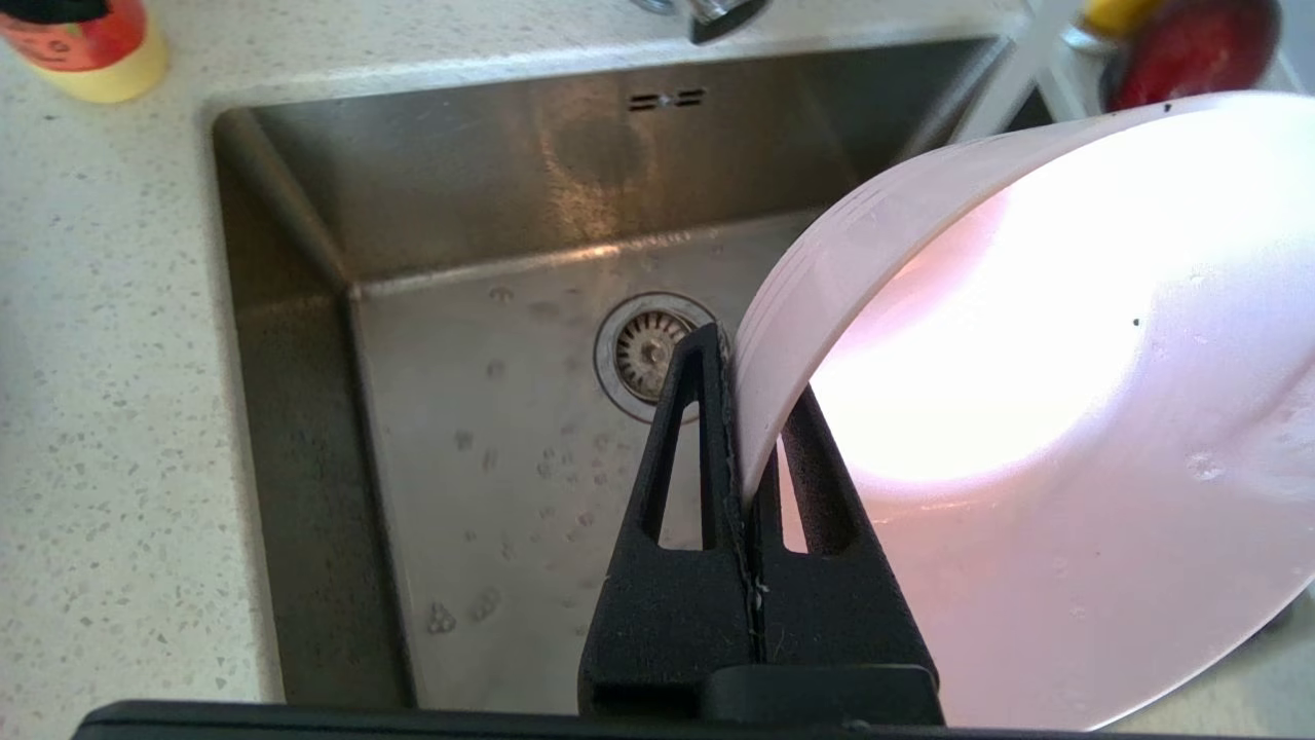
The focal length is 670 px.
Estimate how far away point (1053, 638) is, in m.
0.174
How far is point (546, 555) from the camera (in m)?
0.502
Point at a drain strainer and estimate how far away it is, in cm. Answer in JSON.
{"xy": [650, 322], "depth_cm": 56.9}
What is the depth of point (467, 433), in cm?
51.9
